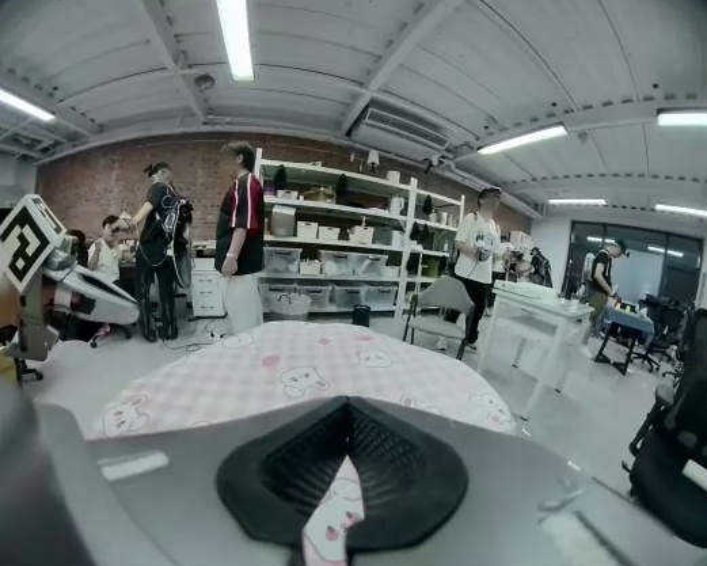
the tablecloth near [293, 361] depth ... 40.3 cm
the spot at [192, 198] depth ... 226.0 cm
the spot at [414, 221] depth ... 273.7 cm
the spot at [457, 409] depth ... 29.6 cm
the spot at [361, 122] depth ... 225.2 cm
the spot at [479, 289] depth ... 187.0 cm
